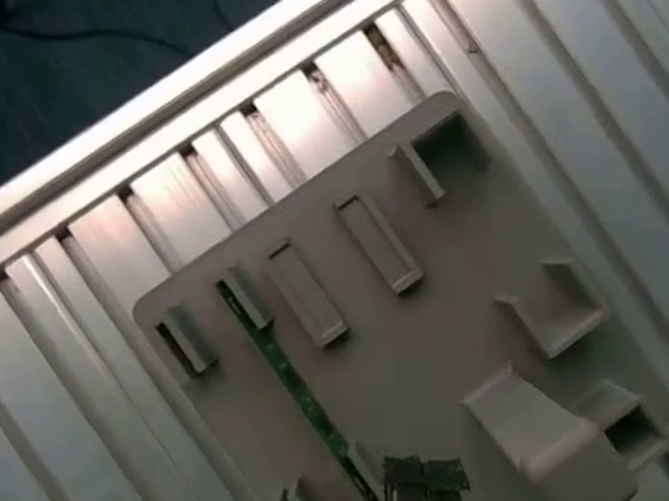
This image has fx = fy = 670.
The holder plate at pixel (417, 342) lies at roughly 35 centimeters from the camera.
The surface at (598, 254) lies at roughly 36 centimeters from the camera.
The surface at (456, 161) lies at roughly 35 centimeters from the camera.
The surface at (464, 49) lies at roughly 37 centimeters from the camera.
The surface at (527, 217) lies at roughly 35 centimeters from the camera.
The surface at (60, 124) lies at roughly 121 centimeters from the camera.
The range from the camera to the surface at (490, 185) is 35 centimeters.
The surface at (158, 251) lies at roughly 37 centimeters from the camera.
